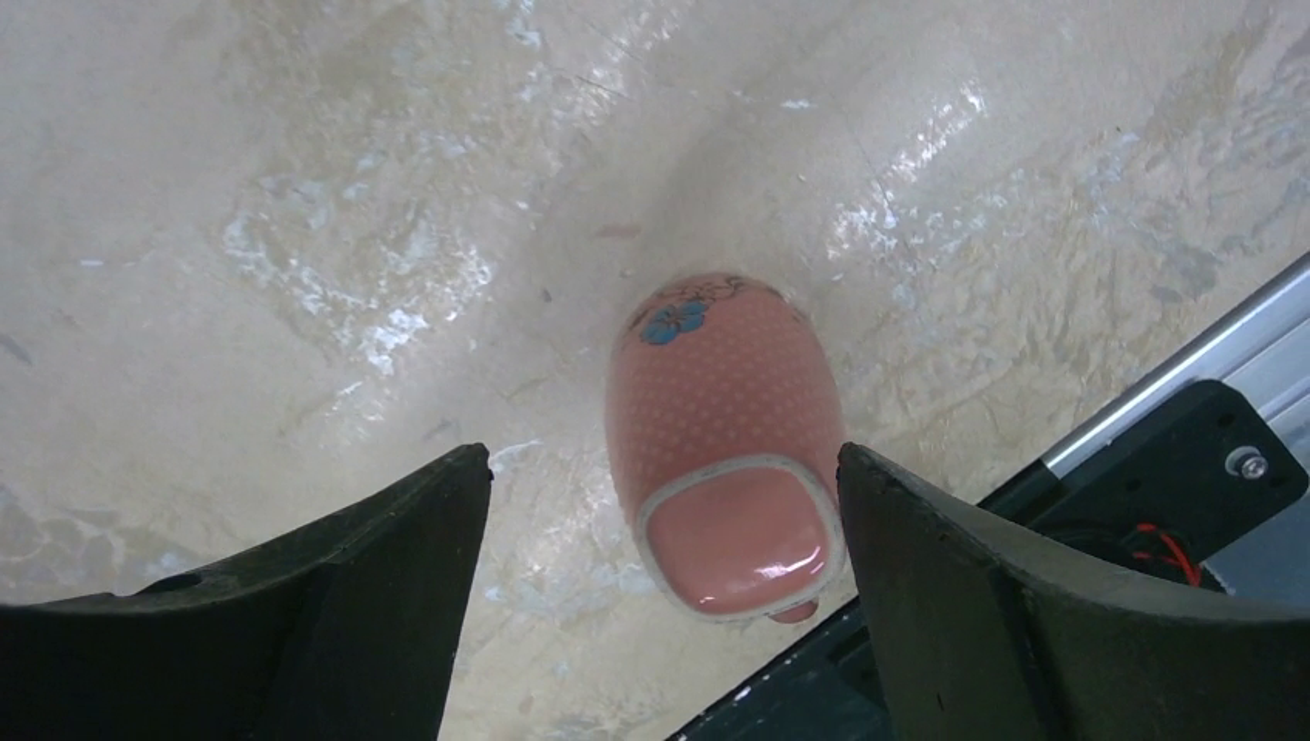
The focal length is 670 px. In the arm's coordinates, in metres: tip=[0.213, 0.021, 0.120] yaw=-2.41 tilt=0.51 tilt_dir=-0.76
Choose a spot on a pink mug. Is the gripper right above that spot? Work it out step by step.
Pink mug: at (725, 433)
Where the gripper would land: (664, 447)
Gap right in the picture ≈ 0.015 m
Gap up in the picture ≈ 0.005 m
Picture right, in the arm's axes = (cos(yaw), sin(yaw)) = (cos(-2.41), sin(-2.41)) = (-0.744, -0.668)
Picture up, in the arm's axes = (-sin(yaw), cos(yaw)) = (0.668, -0.744)
Move = gap right × picture right + gap up × picture up = 0.015 × (-0.744, -0.668) + 0.005 × (0.668, -0.744) = (-0.008, -0.014) m
New position = tip + move = (0.213, 0.021) + (-0.008, -0.014) = (0.205, 0.007) m
Length of the move = √((-0.008)² + (-0.014)²) = 0.016 m
Lined up (within 0.02 m)? 0.016 < 0.02, so yes
